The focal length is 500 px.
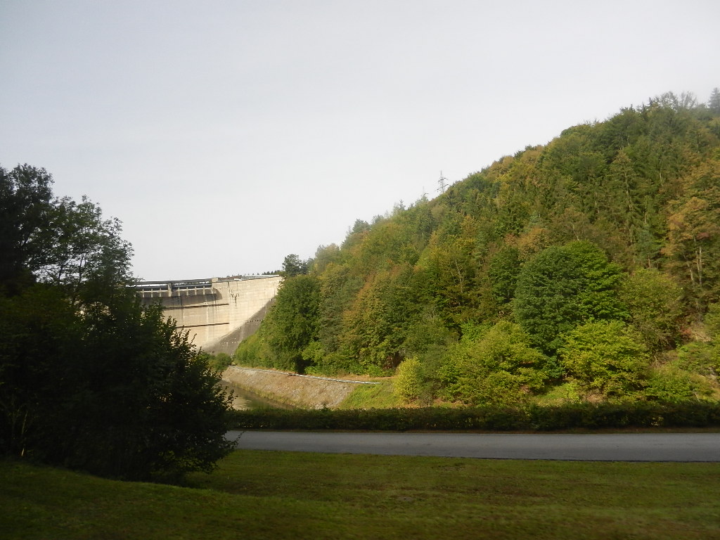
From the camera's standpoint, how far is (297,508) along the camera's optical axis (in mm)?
9148

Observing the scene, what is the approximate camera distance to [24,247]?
1003 inches

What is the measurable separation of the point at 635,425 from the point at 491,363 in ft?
49.5

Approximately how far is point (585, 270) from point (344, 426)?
2633 centimetres

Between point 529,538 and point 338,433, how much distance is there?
16.4 m

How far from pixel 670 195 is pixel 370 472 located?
164 feet

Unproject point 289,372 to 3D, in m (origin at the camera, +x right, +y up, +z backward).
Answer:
(-9.20, -13.33, -65.44)

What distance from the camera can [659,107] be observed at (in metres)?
67.2

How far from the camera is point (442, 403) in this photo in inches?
1475

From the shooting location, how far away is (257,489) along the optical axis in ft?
40.4

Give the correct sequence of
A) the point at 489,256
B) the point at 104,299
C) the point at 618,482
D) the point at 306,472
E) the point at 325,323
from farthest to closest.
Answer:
the point at 325,323
the point at 489,256
the point at 104,299
the point at 306,472
the point at 618,482

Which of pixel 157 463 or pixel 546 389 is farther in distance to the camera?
pixel 546 389

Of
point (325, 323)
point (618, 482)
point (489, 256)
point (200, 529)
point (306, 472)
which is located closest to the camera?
point (200, 529)

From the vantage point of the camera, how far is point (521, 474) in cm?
1352

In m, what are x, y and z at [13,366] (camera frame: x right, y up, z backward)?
(-9.04, -2.52, -13.09)

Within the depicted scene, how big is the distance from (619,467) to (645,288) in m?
28.1

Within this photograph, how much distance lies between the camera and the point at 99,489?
952 cm

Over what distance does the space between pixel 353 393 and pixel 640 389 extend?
24723mm

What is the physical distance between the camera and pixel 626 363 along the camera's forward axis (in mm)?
32312

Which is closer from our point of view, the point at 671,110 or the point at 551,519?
the point at 551,519

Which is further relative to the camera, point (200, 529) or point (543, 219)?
point (543, 219)

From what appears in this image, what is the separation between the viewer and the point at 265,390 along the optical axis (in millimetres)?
63344

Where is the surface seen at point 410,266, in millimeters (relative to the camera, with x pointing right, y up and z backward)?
(6564, 498, -64688)
